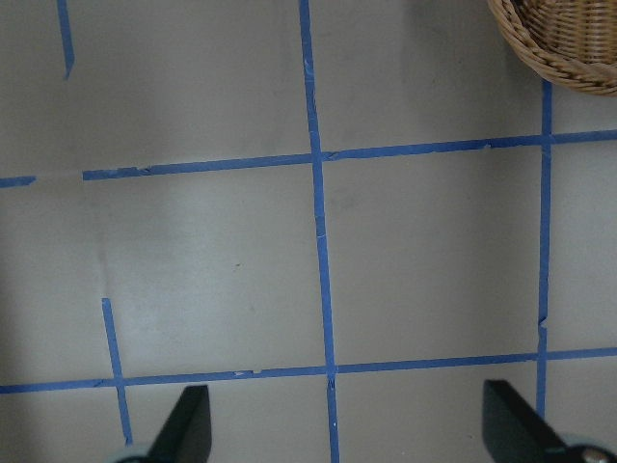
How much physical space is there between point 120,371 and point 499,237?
450 mm

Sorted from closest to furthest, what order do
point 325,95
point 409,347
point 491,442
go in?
point 491,442, point 325,95, point 409,347

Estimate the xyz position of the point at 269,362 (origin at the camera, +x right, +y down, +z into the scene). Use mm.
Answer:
(-47, 149, 511)

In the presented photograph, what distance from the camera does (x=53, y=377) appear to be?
0.521m

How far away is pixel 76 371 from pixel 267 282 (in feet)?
0.818

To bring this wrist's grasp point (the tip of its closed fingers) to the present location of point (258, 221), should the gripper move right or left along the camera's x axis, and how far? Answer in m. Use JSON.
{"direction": "left", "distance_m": 0.067}

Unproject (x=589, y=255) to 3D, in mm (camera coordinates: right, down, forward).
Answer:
(300, 25, 480)

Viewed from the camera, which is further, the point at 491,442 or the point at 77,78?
the point at 77,78

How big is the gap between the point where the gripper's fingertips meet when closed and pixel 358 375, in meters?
0.370

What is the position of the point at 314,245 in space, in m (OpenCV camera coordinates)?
(0.005, 0.015, 0.485)

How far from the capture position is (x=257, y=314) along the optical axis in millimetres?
501

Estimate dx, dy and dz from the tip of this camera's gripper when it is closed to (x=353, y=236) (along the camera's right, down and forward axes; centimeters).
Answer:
(3.4, -5.2, 32.2)

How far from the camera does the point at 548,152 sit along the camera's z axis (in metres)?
0.462

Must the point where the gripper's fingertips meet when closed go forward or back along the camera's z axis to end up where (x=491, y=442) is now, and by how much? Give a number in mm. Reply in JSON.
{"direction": "back", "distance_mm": 21}

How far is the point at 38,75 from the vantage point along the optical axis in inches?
18.10

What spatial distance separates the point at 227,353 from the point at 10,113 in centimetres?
34.5

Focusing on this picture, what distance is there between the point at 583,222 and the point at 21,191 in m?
0.602

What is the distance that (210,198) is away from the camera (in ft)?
1.570

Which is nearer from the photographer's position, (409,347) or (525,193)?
(525,193)

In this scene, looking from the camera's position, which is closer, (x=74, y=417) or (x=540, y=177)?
(x=540, y=177)

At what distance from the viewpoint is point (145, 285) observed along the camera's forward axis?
0.498m

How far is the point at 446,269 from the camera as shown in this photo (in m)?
0.487

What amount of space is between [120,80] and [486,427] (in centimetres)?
45.8

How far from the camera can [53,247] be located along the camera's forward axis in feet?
1.615

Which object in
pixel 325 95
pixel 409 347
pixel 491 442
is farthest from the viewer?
pixel 409 347

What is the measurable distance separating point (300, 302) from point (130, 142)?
0.248 m

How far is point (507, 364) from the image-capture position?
50.5cm
